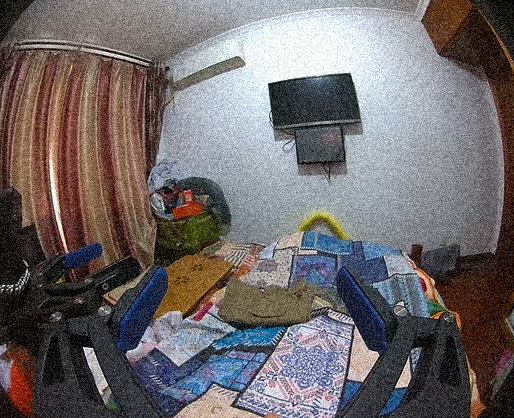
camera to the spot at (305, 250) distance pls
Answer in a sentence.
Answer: I'd say 89.4 centimetres.
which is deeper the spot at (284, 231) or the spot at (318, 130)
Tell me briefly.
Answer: The spot at (284, 231), I'd say.
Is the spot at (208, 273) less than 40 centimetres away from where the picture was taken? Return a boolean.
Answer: False
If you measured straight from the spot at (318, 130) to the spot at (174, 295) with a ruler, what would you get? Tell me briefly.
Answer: ~146.2 centimetres
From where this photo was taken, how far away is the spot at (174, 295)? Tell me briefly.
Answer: Roughly 73.2 centimetres from the viewpoint.
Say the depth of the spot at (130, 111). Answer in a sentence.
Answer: I'd say 158.7 centimetres.
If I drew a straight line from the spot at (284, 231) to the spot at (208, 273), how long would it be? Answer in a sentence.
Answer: I'd say 101.1 centimetres.
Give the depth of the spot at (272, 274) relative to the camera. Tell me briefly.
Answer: Close to 81.6 centimetres.
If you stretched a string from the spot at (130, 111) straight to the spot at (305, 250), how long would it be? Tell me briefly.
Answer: Around 203.9 centimetres, point to point.
